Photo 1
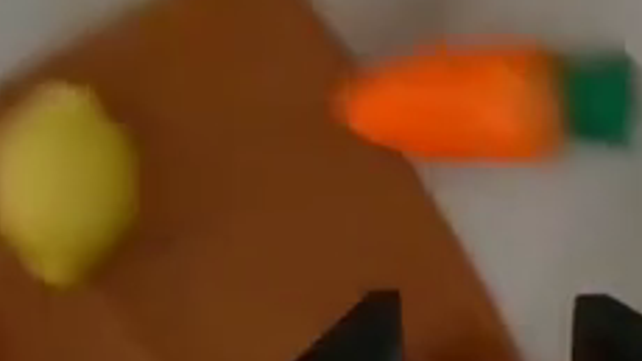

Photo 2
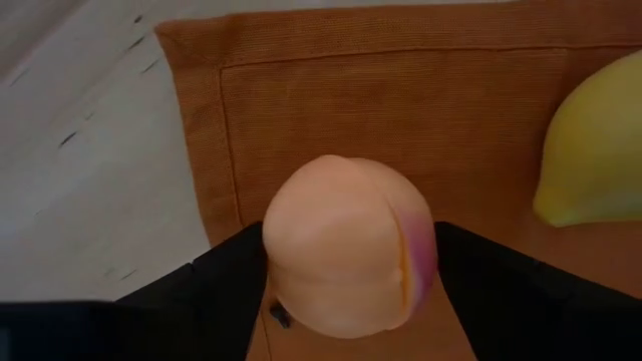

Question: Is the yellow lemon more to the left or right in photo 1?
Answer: Left.

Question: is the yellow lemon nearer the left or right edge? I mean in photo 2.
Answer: Right.

